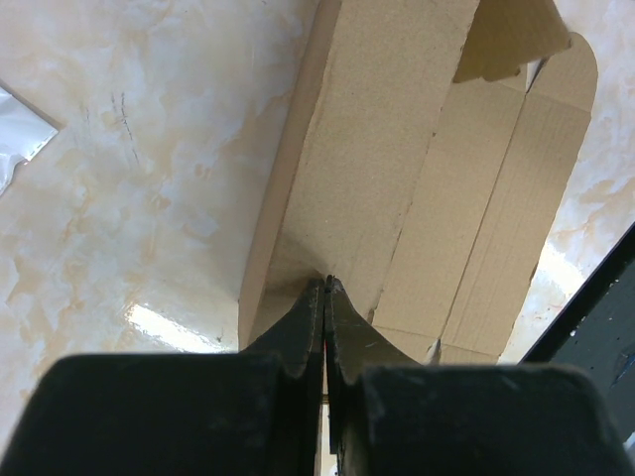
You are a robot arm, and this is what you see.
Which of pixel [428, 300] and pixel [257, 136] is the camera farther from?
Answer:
pixel [428, 300]
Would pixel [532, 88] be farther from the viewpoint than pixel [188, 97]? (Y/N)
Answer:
Y
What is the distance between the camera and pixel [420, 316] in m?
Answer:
0.263
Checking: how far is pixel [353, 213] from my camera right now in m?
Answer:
0.145
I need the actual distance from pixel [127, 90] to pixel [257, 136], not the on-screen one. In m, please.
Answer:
0.070
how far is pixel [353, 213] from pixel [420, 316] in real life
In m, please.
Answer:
0.144
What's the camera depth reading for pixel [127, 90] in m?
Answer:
0.200
